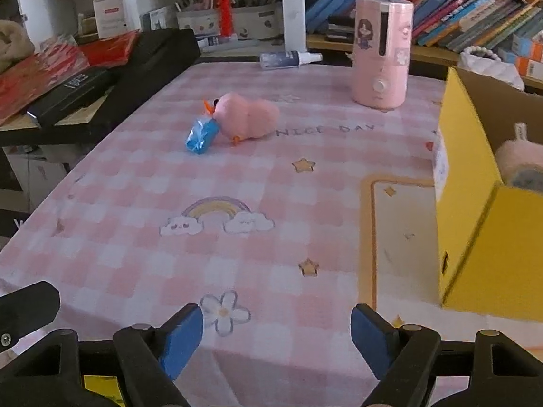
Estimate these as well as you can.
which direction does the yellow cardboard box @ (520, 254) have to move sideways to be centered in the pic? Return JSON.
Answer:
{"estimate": "left"}
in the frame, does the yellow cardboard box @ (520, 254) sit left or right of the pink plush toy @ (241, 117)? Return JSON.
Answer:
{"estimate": "right"}
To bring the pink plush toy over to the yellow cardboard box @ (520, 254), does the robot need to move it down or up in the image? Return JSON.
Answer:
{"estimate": "down"}
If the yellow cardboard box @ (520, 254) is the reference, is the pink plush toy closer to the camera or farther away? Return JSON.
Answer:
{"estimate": "farther"}
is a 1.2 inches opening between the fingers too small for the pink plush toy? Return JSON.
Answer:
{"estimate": true}
